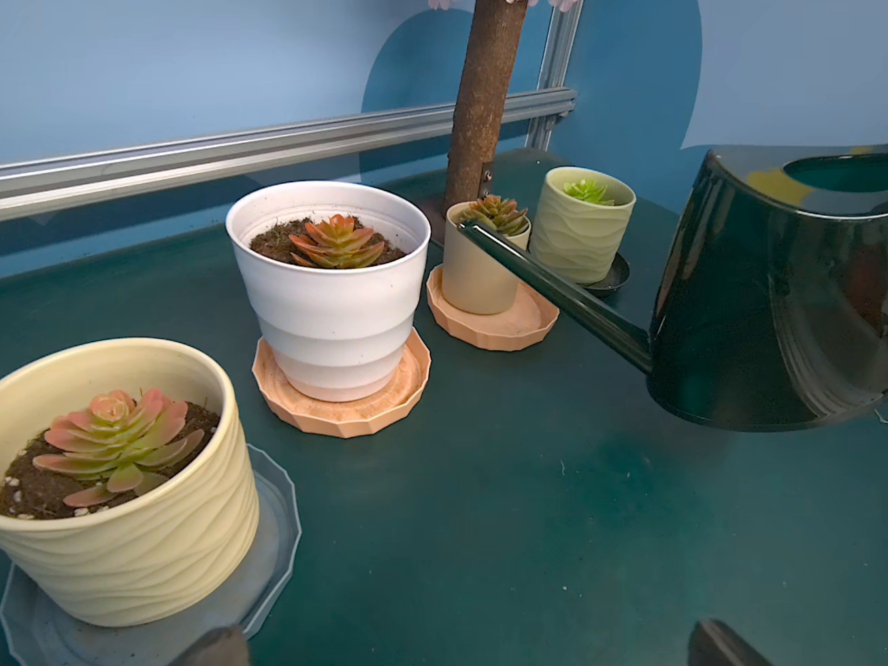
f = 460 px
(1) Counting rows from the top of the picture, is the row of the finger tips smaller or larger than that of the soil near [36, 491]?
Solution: larger
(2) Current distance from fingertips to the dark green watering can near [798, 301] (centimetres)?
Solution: 23.1
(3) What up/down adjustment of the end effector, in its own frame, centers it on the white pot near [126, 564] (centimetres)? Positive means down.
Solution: 6.5
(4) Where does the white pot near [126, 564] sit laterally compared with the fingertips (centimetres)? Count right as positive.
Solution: -14.1
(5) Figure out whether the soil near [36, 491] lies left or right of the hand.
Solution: left
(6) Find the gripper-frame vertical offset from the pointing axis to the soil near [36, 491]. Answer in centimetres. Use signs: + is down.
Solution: 4.6
